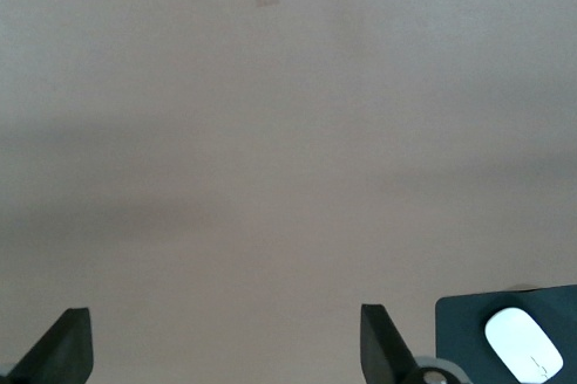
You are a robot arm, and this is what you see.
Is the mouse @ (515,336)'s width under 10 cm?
Yes
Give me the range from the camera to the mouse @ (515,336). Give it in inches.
Looks like 20.3 in.
